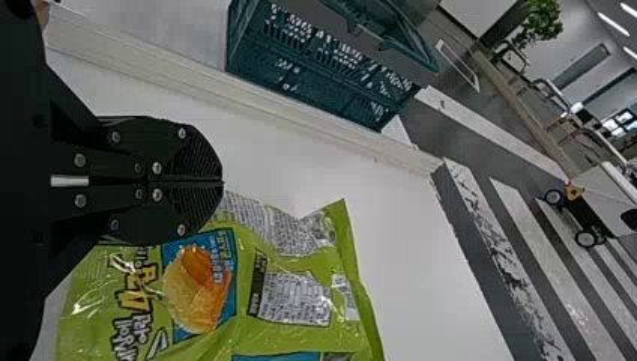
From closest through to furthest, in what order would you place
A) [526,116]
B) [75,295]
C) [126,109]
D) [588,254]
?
[75,295] < [126,109] < [588,254] < [526,116]

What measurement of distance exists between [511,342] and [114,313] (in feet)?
7.022

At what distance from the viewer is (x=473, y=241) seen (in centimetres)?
223.5

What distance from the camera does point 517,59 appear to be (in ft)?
24.699

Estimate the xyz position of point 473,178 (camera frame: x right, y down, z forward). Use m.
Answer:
(1.353, -0.008, 2.928)

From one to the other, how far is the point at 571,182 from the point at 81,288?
4.610m

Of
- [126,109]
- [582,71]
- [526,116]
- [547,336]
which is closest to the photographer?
[126,109]

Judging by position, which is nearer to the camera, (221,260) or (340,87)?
(221,260)

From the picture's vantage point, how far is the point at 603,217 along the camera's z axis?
11.232ft

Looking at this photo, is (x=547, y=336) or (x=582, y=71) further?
(x=582, y=71)

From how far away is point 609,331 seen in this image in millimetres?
2623

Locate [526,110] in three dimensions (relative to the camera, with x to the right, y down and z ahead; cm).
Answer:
(412.5, -139.4, 658.6)

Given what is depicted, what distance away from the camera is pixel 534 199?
11.883 ft

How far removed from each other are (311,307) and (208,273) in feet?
0.257

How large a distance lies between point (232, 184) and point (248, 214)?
9.2 centimetres

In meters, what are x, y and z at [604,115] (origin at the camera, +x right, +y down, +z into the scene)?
(8.119, -1.850, 9.345)

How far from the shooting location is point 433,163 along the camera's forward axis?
2.016ft

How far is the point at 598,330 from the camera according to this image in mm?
2523

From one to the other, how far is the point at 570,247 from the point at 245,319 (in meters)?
4.107

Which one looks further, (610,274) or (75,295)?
(610,274)

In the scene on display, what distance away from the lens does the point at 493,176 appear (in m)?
3.299

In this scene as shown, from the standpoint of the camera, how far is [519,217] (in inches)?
118.27

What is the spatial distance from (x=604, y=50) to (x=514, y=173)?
727.6 centimetres
